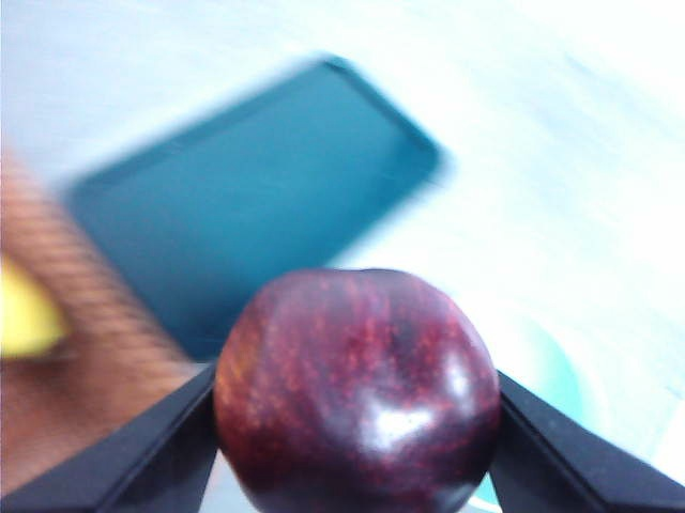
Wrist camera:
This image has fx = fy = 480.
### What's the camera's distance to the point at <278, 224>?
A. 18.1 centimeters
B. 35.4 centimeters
B

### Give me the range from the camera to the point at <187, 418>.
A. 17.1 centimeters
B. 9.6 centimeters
B

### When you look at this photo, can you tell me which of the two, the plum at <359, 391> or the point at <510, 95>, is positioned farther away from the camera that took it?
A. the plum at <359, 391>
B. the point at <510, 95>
B

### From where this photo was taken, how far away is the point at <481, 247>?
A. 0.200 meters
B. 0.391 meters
B

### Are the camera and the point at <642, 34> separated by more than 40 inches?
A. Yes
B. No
B

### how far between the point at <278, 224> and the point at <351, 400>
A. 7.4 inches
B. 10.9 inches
B

